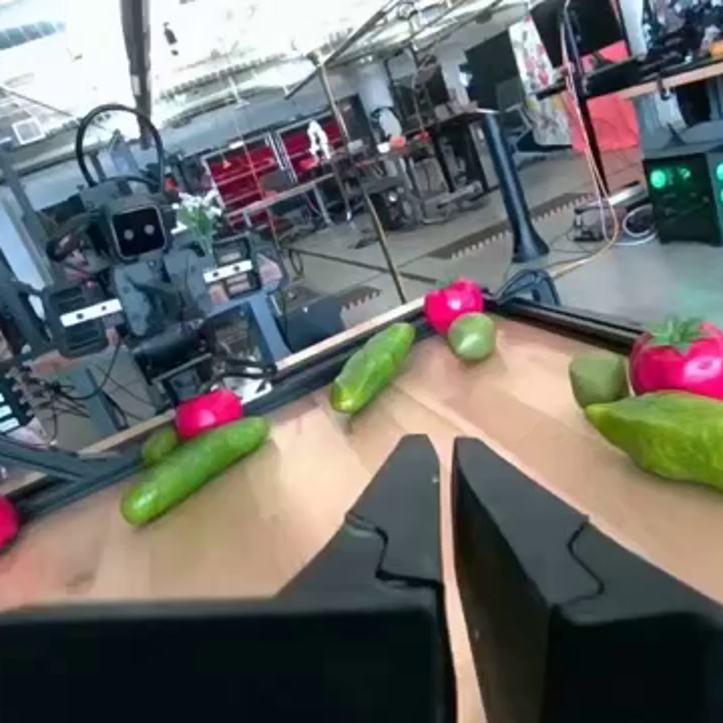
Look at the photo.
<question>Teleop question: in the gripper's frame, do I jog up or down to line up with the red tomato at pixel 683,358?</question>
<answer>down</answer>
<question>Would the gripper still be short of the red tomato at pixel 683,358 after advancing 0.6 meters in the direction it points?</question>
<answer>nope</answer>
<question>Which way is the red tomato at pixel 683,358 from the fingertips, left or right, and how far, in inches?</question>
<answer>7 inches to the right</answer>
